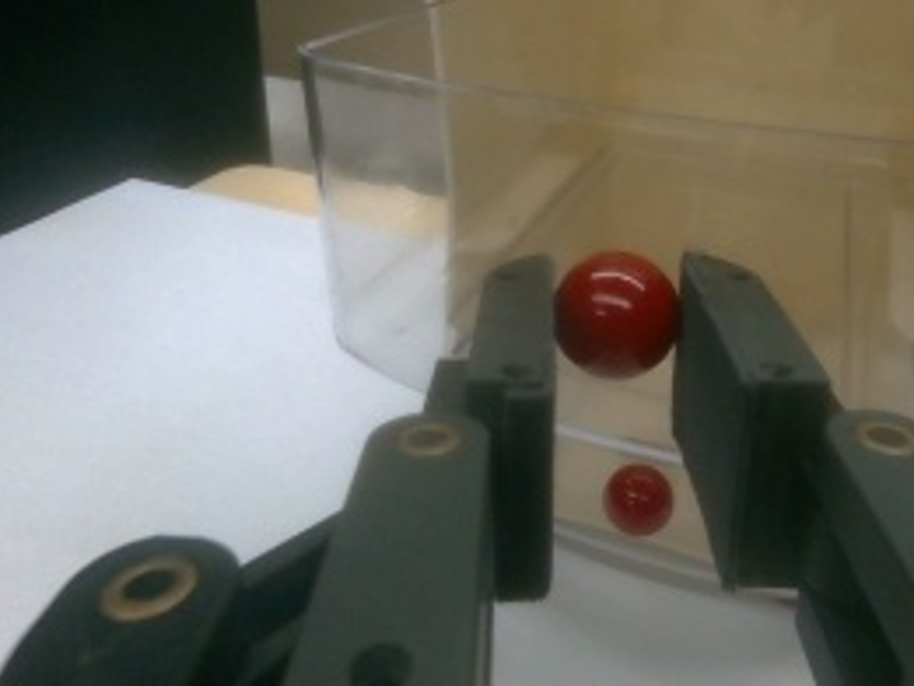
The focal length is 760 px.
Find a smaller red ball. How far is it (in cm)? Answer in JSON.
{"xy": [639, 498], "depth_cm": 18.3}
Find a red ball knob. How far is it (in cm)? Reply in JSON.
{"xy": [614, 313], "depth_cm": 10.2}
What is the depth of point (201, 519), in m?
0.246
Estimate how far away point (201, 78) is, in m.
1.173
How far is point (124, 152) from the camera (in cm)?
110.1
